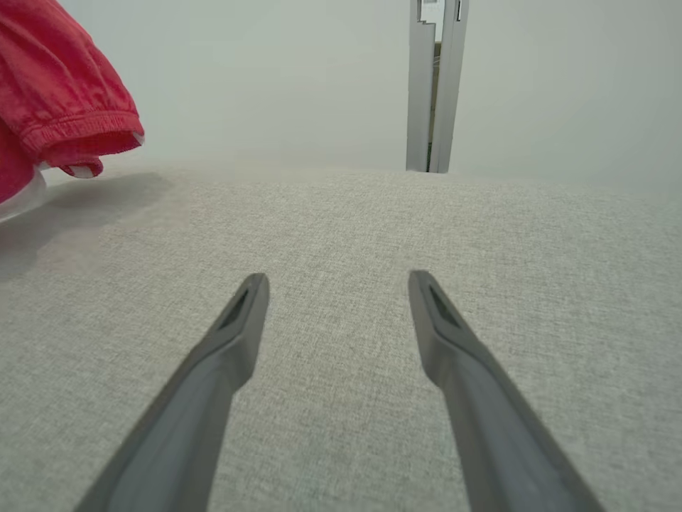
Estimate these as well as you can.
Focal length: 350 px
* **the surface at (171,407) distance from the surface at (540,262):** 20.4 centimetres
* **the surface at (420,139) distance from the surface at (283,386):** 55.6 centimetres
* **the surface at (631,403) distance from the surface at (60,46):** 41.9 centimetres
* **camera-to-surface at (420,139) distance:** 61.4 centimetres
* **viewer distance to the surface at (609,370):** 14.6 centimetres
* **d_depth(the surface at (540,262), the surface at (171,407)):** 14.1 centimetres
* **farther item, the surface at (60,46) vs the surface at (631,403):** The surface at (60,46)
